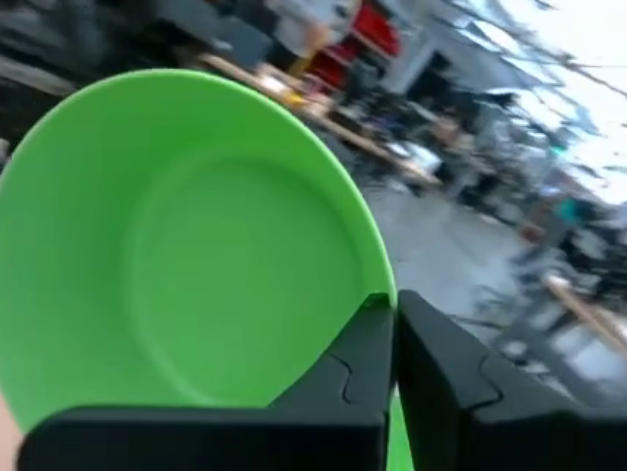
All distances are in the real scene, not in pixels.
What's the distance between the spot at pixel [363, 53] and the spot at pixel [66, 147]?
4.87 m.
What's the distance between the spot at pixel [477, 132] and the spot at pixel [616, 245]?
1.64 m.
What's the distance between the spot at pixel [540, 343] and the spot at pixel [358, 63]?
2.96 m.
I need to know if the spot at pixel [616, 245] is closer than 2 m to the camera.
No.
Depth order question: does the spot at pixel [461, 302] come after the spot at pixel [358, 63] going away from the camera?
No.
Pick the nearer of the spot at pixel [540, 343] and the spot at pixel [363, 53].
The spot at pixel [540, 343].
Does the spot at pixel [66, 147] lie beyond 0.3 m of the camera?
No.
